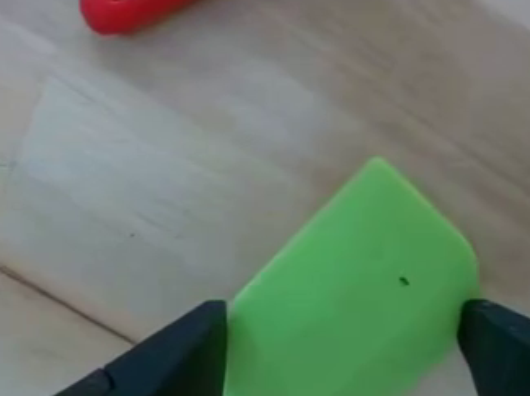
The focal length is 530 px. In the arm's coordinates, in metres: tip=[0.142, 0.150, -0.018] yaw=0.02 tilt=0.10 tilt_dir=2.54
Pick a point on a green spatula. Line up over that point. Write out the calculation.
Green spatula: pixel (343, 313)
Spot straight below the gripper: (361, 325)
Gap right in the image ≈ -0.004 m
Gap up in the image ≈ 0.005 m
Image right, in the arm's axes = (cos(yaw), sin(yaw)) = (cos(0.02), sin(0.02)) = (1.000, 0.020)
Image up, in the arm's axes = (-sin(yaw), cos(yaw)) = (-0.020, 1.000)
Move = gap right · image right + gap up · image up = -0.004 · (1.000, 0.020) + 0.005 · (-0.020, 1.000) = (-0.004, 0.005) m
Goal = tip + move = (0.142, 0.150) + (-0.004, 0.005) = (0.138, 0.155) m
Length of the move = √((-0.004)² + 0.005²) = 0.006 m
Lined up to begin with (within 0.02 m)? 0.006 < 0.02, so yes
